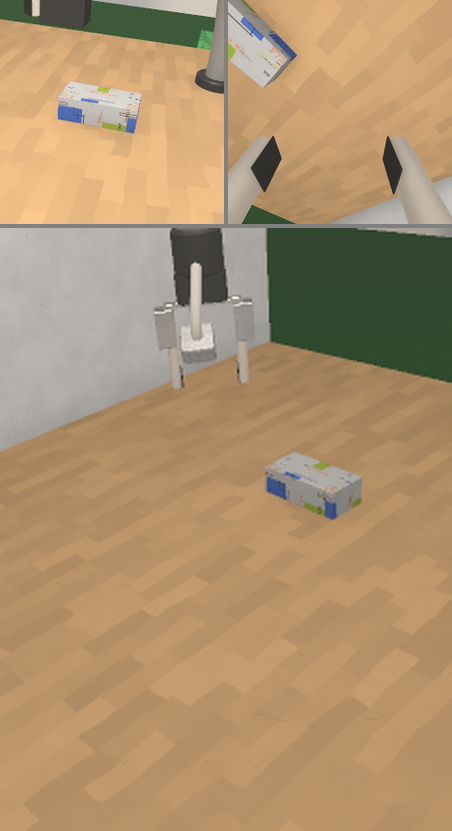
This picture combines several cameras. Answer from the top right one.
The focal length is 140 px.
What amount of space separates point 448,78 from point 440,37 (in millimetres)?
66

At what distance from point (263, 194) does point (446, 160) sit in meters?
0.521

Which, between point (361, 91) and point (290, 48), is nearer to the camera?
point (290, 48)

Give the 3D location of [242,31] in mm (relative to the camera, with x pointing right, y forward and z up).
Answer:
(-114, 159, 95)

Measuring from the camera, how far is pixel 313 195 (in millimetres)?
416

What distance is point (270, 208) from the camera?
1.538ft

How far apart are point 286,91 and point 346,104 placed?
11.0 cm

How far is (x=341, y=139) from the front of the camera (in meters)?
0.293

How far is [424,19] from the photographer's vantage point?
0.585 ft

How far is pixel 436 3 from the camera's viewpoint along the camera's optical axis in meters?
0.170

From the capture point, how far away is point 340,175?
1.171 ft

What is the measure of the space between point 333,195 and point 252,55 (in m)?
0.413

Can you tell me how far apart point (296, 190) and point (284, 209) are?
0.135 m

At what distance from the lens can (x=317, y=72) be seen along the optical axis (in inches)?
8.69

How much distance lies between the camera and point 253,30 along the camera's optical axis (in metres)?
0.158

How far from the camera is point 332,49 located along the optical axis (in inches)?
7.94

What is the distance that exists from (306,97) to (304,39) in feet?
0.302

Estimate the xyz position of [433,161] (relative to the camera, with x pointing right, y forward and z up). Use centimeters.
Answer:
(21.7, 31.4, -11.4)

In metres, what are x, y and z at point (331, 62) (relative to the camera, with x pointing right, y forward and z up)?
(-0.013, 0.212, 0.077)
